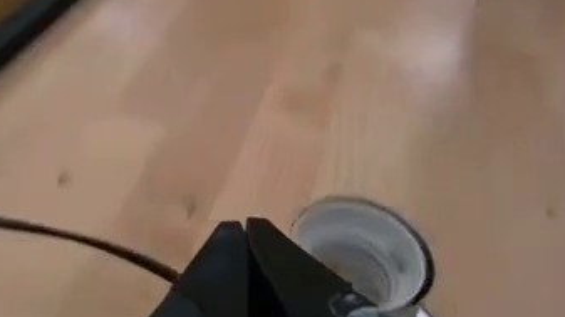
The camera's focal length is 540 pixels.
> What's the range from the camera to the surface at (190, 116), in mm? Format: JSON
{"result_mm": 314}
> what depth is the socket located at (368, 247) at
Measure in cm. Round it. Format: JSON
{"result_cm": 16}
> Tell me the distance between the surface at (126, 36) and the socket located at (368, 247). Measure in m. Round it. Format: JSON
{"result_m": 0.27}
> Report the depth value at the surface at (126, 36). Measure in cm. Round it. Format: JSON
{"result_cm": 37}
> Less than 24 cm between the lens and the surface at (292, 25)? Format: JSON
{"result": false}
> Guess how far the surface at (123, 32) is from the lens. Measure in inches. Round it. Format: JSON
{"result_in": 15}
